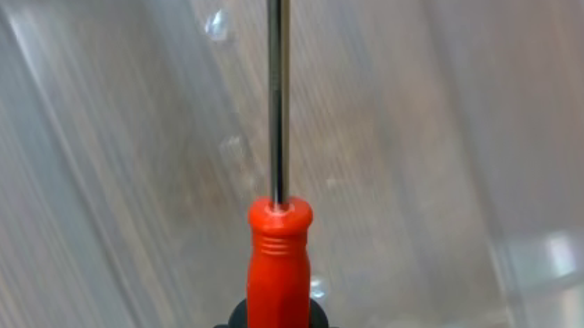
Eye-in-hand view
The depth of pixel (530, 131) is 0.191 meters.
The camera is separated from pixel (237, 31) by 0.183 meters.
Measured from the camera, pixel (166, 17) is 0.182 meters away.
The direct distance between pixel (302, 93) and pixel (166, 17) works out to 0.063 meters.
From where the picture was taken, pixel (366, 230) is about 0.195 meters away.
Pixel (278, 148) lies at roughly 0.174 meters from the camera.
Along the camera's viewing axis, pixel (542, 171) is 0.194 meters out.
